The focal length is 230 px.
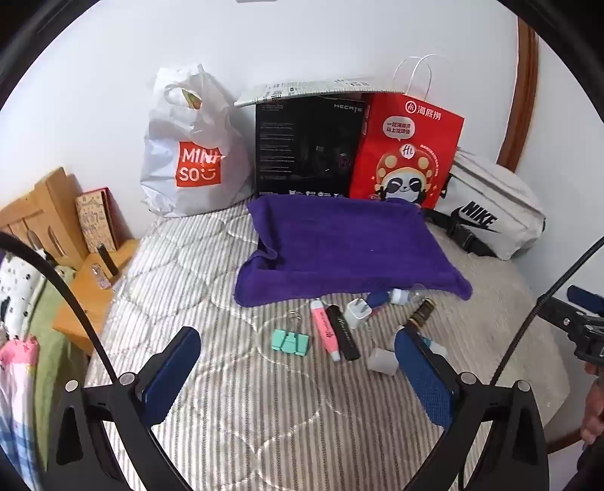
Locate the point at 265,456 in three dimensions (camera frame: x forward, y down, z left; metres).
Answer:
(0.175, 0.199, 0.033)

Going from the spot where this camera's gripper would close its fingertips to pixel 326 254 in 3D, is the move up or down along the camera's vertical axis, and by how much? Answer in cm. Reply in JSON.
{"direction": "up", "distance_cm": 4.7}

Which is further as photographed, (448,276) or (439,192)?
(439,192)

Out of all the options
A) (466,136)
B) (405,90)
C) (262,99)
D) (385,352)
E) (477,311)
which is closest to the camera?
(385,352)

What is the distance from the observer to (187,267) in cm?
35.1

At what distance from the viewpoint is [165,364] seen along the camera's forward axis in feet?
0.236

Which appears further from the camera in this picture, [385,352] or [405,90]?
[405,90]

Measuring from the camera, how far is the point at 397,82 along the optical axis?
1.222 ft

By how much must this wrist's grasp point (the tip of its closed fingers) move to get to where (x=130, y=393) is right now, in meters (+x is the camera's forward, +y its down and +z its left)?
(-0.077, 0.010, 0.057)

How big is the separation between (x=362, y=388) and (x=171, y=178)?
1.483 ft

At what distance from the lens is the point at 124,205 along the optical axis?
56.6 centimetres

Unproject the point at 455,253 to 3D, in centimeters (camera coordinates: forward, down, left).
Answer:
(43.1, -2.0, -34.9)

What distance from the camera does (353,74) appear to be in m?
0.377

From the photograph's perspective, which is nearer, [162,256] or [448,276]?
[448,276]

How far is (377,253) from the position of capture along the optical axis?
0.396 metres

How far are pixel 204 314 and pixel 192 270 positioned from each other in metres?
0.088

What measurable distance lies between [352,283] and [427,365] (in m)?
0.249

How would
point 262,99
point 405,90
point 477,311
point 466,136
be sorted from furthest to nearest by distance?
point 466,136 > point 405,90 > point 477,311 > point 262,99

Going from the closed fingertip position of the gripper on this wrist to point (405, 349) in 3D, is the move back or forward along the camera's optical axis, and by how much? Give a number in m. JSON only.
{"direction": "back", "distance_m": 0.036}

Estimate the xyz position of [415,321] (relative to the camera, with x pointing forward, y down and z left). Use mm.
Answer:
(296, 85, -168)

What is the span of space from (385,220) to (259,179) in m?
0.282

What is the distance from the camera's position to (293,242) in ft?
1.310

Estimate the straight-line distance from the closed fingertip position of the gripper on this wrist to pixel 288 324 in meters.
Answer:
0.171

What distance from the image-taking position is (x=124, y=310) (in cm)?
27.7

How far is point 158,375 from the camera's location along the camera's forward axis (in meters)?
0.066

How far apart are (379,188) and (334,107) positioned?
0.197 meters
